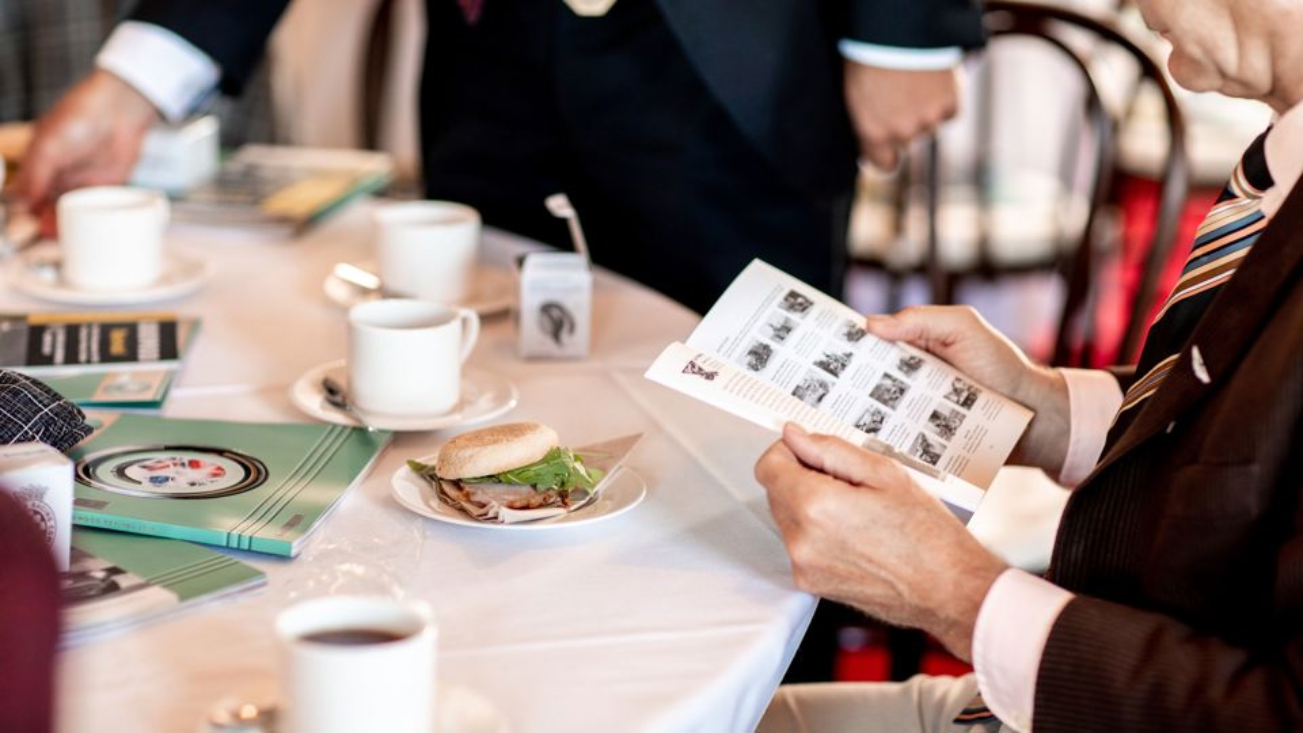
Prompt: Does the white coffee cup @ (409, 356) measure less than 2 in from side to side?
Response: no

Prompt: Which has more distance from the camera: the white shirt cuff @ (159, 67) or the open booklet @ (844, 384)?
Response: The white shirt cuff.

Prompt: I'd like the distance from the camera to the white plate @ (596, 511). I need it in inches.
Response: 55.0 in, roughly.

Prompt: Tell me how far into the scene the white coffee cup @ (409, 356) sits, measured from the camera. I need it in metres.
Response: The depth is 1.525 m.

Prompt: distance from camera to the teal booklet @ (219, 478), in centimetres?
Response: 141.3 cm or so.

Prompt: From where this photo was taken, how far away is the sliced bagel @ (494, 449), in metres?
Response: Around 1.374 m.

